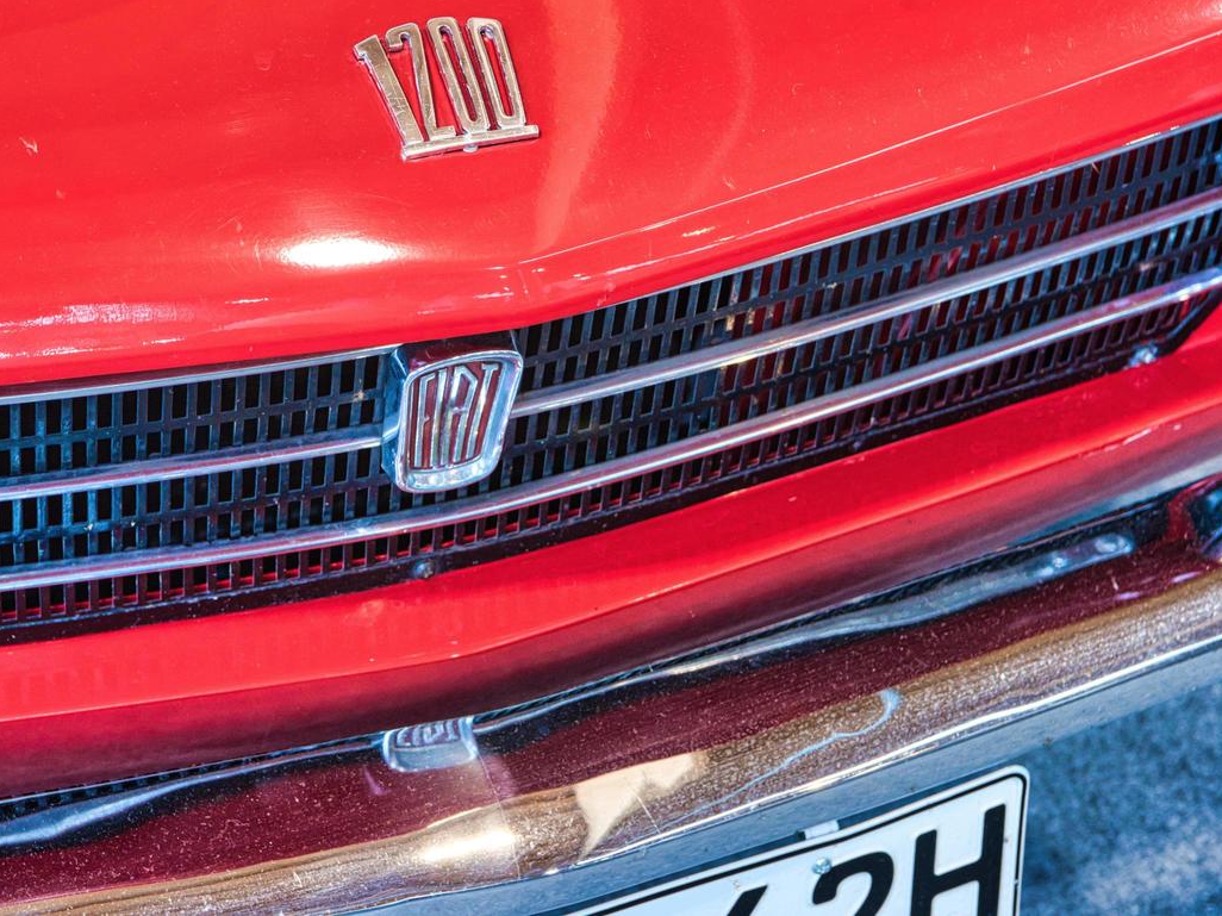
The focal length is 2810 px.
Q1. How far is the chrome 1200 badge at <459, 85> located from the chrome trim strip at <891, 305>?
A1. 0.29 metres.

Q2. is the chrome 1200 badge at <459, 85> thinner than 0.04 metres across
(yes/no)
A2. No.

Q3. what is distance of the chrome 1200 badge at <459, 85> to the camera
A3. 1.37 metres.

